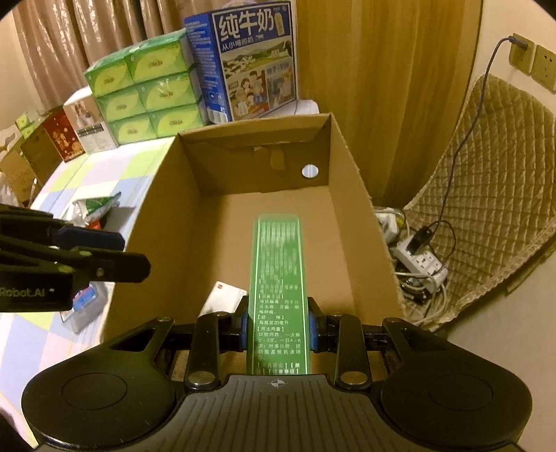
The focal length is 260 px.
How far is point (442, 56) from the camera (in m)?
0.460
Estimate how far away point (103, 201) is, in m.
0.382
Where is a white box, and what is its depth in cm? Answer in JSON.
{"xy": [222, 299], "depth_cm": 28.1}
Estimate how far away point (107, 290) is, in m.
0.332
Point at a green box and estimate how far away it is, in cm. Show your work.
Position in the image: (278, 278)
Endpoints: (249, 294), (306, 294)
Apparent size = 306 - 249 = 57 px
Real size ≈ 2.6 cm
Depth = focal length × real size / apparent size = 260 × 2.6 / 57 = 11.9 cm
